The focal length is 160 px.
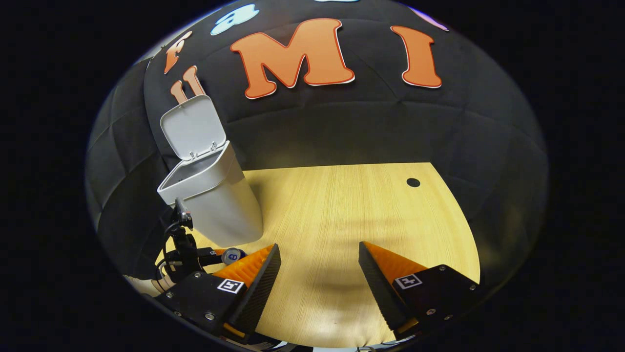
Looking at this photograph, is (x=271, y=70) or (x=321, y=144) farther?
(x=321, y=144)

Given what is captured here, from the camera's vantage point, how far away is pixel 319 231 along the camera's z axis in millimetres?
387

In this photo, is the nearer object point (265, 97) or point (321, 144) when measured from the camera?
point (265, 97)

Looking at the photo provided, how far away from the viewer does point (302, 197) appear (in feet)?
1.69

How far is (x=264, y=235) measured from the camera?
41.6 cm

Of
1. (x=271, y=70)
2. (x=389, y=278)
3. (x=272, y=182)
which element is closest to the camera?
(x=389, y=278)

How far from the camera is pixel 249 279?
0.263 ft

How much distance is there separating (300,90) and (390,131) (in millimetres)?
337

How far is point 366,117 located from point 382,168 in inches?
8.85

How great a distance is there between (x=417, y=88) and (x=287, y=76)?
0.42m

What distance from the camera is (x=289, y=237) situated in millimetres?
389

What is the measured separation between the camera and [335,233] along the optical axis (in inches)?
14.48

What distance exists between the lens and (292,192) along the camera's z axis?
21.35 inches

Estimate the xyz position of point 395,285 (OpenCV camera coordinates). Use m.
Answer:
(0.049, 0.069, 0.062)

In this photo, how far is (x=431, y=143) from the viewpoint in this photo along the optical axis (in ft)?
1.50

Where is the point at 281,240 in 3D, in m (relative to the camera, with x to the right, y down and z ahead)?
(-0.082, 0.179, 0.387)

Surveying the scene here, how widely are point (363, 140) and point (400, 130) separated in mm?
142

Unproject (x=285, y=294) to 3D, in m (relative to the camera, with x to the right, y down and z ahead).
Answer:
(-0.058, 0.279, 0.251)

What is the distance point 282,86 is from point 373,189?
1.553 feet

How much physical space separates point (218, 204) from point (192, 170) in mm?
211

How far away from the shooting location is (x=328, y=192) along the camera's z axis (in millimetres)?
506

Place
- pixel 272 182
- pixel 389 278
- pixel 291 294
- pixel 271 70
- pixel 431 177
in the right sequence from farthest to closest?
pixel 272 182, pixel 431 177, pixel 271 70, pixel 291 294, pixel 389 278

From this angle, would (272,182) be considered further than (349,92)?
Yes
